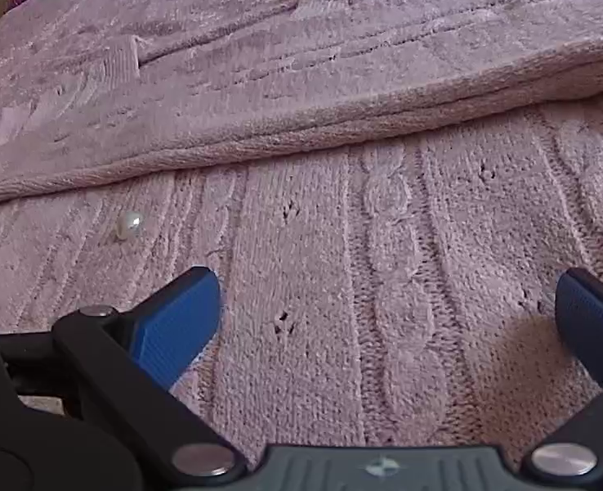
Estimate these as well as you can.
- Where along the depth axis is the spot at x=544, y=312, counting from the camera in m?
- approx. 0.154 m
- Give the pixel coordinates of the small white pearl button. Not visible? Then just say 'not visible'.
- x=131, y=225
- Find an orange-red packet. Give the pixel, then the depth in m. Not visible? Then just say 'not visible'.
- not visible
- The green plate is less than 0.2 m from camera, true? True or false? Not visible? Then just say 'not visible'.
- not visible
